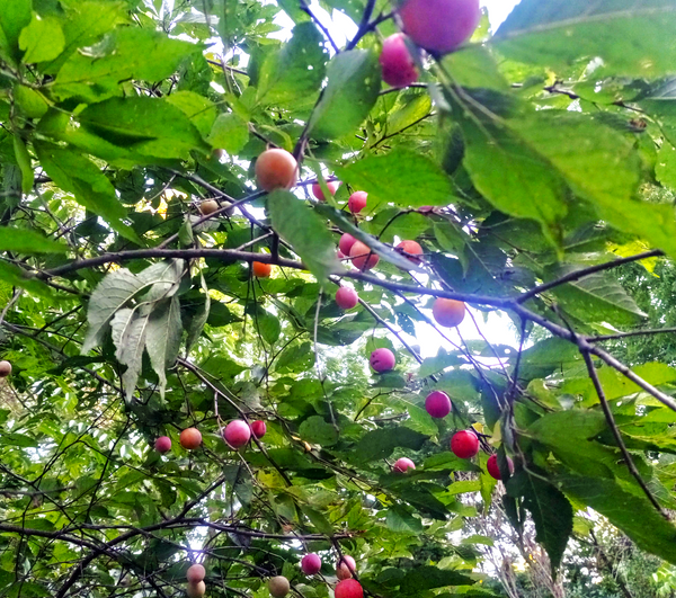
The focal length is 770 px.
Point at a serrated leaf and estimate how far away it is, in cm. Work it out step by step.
Location: (119, 63)
Endpoints: (53, 85), (193, 44)
Size in pixels = √((193 − 53)² + (85 − 44)²) = 146 px
Physical size ≈ 7.2 cm
Depth = focal length × physical size / size in pixels = 770 × 7.2 / 146 = 38.0 cm
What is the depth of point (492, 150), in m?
0.282
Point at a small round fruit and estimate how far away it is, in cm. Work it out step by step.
Location: (398, 62)
Endpoints: (391, 35), (403, 86)
Size in pixels = √((403 − 391)² + (86 − 35)²) = 52 px
Physical size ≈ 2.4 cm
Depth = focal length × physical size / size in pixels = 770 × 2.4 / 52 = 35.5 cm
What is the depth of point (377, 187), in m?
0.357
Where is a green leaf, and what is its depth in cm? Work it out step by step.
Location: (143, 126)
Endpoints: (81, 113), (210, 148)
Size in pixels = √((210 − 81)² + (148 − 113)²) = 134 px
Physical size ≈ 6.8 cm
Depth = focal length × physical size / size in pixels = 770 × 6.8 / 134 = 39.1 cm
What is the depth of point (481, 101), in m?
0.281
